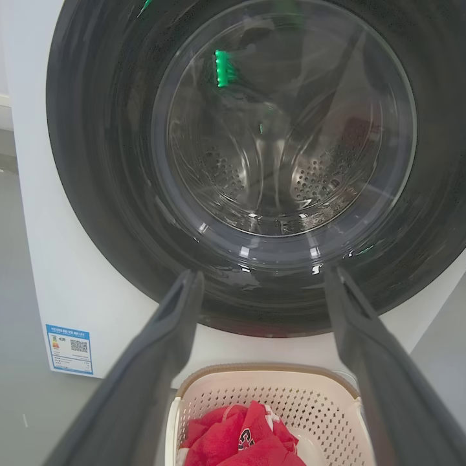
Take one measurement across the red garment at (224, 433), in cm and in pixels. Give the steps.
Physical size ≈ 14.9 cm
Opposite edges: (187, 433), (290, 433)
Apparent size = 290 - 187 = 103 px
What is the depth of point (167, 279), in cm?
39.0
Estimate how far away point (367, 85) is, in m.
0.324
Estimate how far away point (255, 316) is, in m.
0.421
